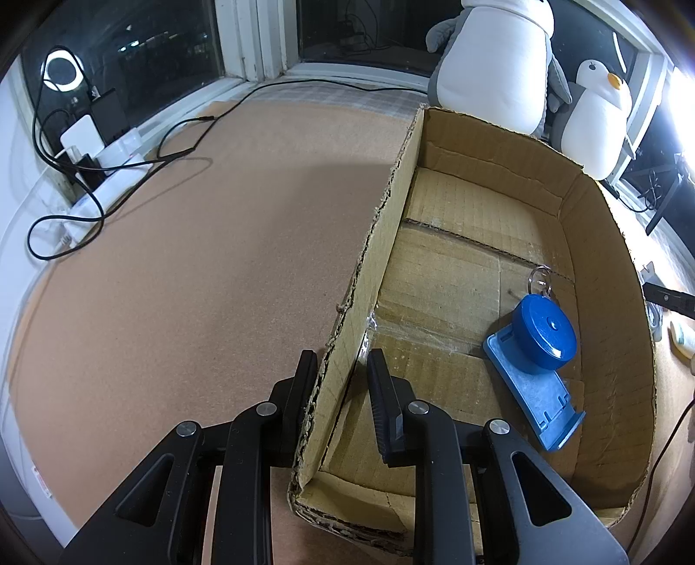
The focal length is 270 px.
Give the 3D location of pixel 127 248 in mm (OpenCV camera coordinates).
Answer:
(-186, -35, 173)

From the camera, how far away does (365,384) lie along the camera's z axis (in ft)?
0.408

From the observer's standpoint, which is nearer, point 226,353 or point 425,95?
point 226,353

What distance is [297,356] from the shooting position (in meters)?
0.136

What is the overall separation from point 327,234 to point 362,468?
143 millimetres

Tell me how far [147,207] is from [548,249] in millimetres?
366

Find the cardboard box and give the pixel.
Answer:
(608,243)

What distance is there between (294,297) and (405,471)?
0.367ft

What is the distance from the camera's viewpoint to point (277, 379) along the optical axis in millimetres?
129

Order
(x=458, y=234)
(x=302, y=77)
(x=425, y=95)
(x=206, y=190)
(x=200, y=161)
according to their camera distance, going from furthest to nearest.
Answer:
(x=302, y=77) → (x=425, y=95) → (x=200, y=161) → (x=206, y=190) → (x=458, y=234)

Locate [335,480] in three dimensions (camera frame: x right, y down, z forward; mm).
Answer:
(-3, 86, 98)

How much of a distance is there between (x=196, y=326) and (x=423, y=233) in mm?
161

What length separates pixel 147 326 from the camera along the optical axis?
0.140m

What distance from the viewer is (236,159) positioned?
23.1 cm

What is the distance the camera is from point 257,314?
14.8 centimetres

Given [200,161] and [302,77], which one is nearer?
[200,161]

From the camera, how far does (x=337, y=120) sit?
275mm

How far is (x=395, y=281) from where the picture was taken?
156 mm
